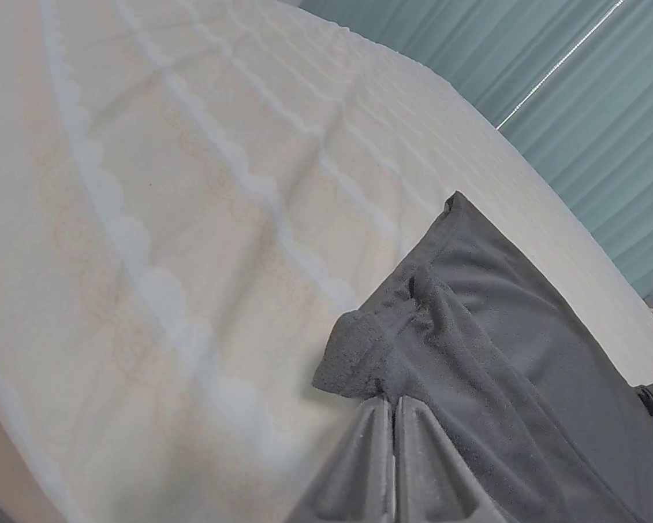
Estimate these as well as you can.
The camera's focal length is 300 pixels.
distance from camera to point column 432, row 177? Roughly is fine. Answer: Around 31 cm
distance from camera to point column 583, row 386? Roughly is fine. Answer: Around 20 cm
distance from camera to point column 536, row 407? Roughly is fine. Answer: Around 15 cm
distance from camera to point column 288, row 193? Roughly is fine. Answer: Around 18 cm
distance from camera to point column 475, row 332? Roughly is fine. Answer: Around 17 cm
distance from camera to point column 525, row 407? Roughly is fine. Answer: Around 15 cm
